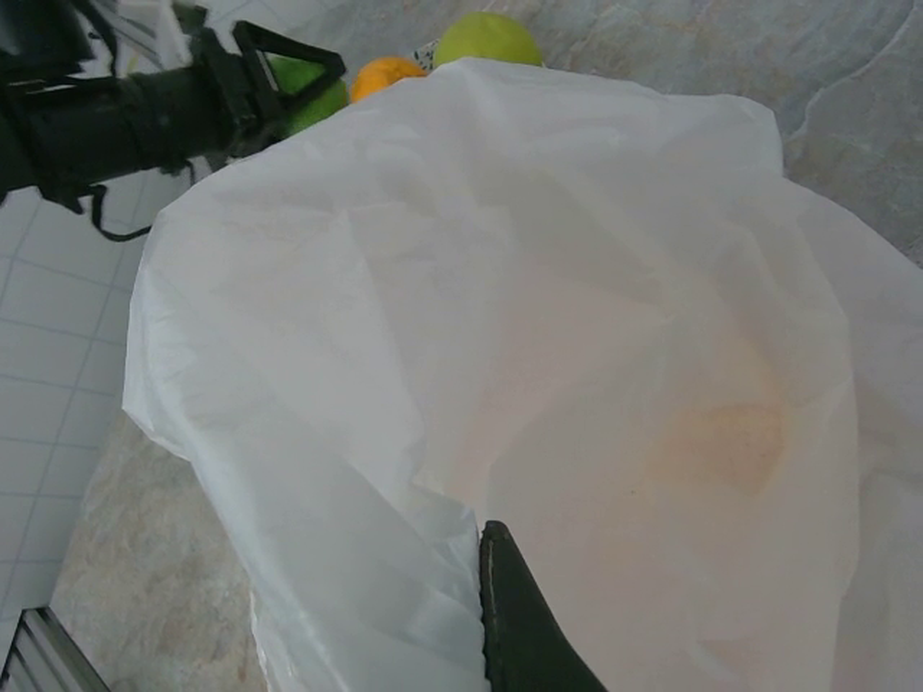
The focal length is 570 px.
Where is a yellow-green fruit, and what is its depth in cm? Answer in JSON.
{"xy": [482, 35], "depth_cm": 31.9}
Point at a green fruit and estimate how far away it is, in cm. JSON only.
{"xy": [293, 72], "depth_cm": 38.5}
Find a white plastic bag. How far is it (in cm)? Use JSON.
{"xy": [668, 397], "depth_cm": 26.3}
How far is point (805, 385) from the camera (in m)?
0.24
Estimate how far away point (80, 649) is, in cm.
57.6
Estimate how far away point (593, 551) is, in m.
0.26
